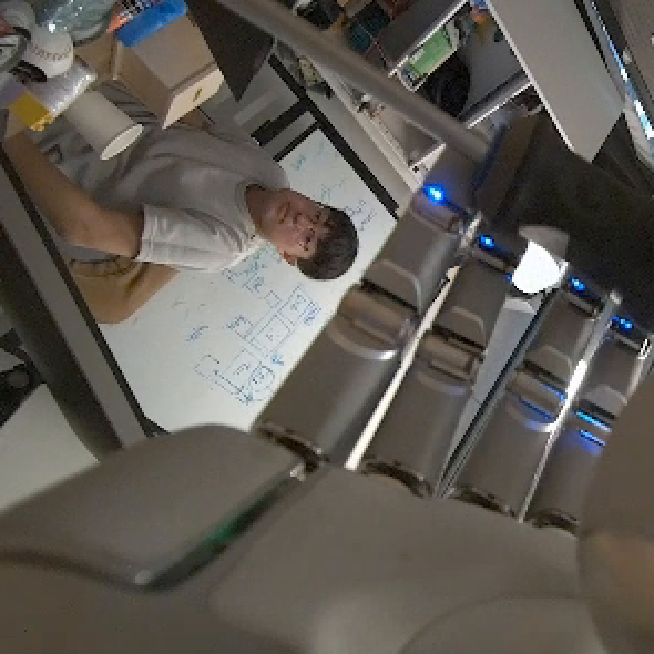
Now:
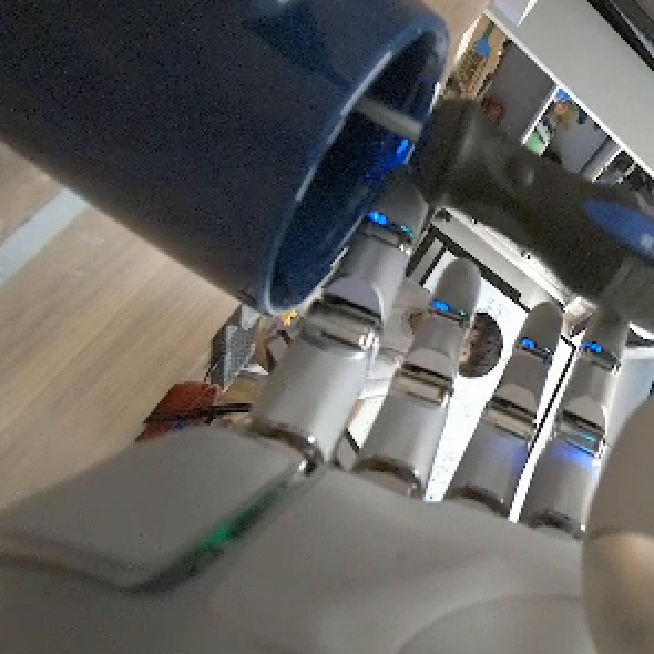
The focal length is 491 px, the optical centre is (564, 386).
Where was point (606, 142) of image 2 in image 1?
[518, 74]
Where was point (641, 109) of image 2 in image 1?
[559, 50]
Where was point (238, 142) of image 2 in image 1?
out of view
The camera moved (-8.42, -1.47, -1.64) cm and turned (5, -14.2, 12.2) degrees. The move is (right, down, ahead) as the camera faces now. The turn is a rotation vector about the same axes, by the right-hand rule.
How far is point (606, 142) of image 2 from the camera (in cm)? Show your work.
In image 1: (518, 74)
Lens distortion: small, but non-square pixels can throw off triangulation
Depth ≈ 208.1 cm
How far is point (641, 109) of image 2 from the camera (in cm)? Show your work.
In image 1: (559, 50)
Lens distortion: small, but non-square pixels can throw off triangulation
Depth ≈ 182.8 cm
